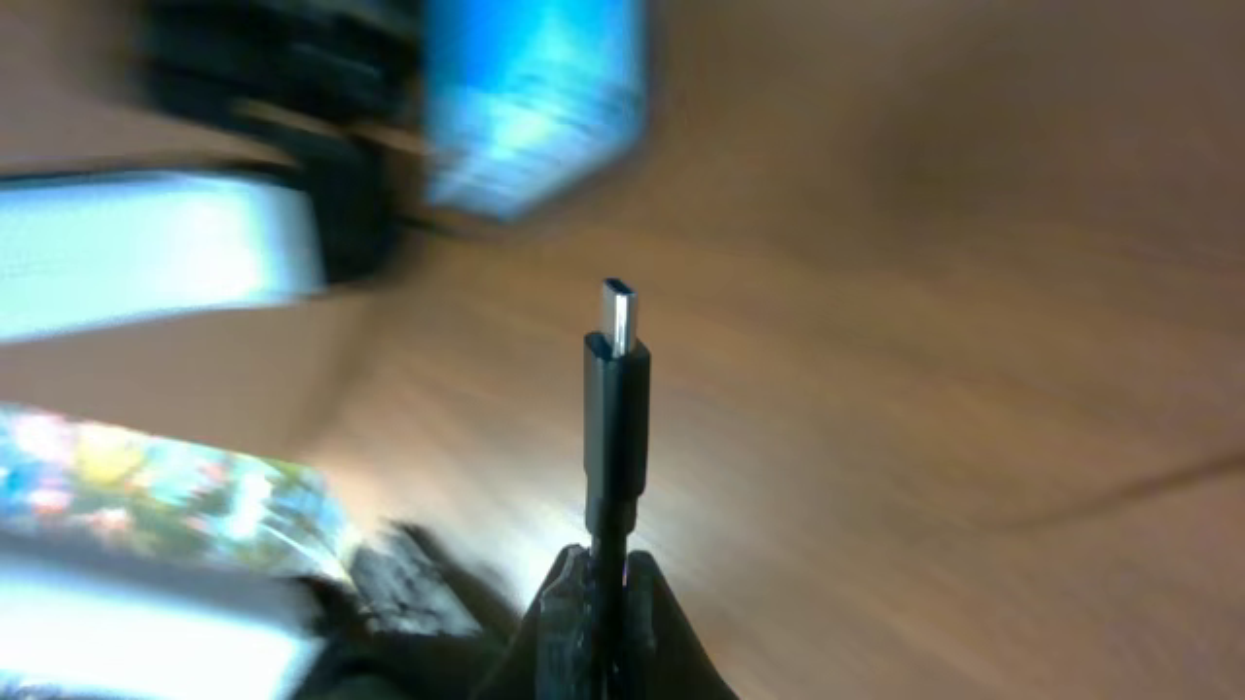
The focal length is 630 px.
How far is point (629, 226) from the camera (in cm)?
52.1
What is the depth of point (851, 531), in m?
0.32
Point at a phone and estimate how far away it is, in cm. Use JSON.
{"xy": [131, 244], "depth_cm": 25.1}
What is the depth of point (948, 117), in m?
0.35
